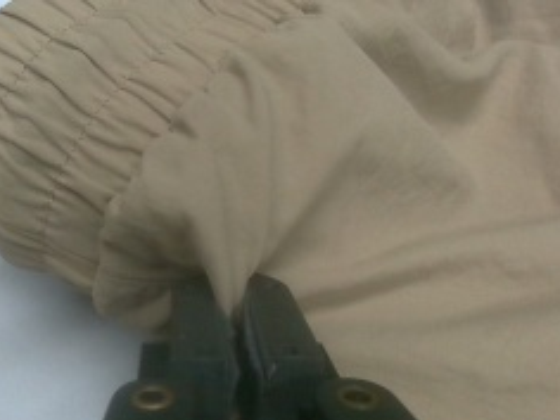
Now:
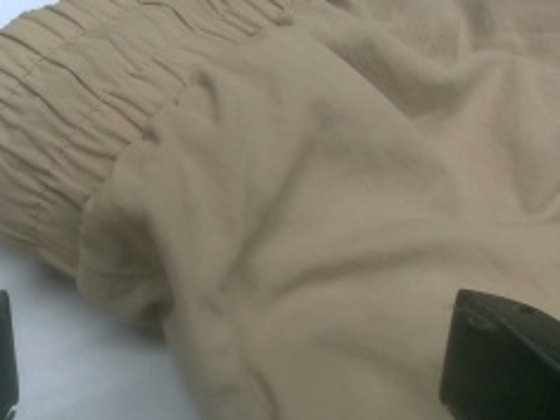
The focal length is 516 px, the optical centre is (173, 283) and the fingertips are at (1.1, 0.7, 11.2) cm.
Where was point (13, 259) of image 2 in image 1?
[23, 290]
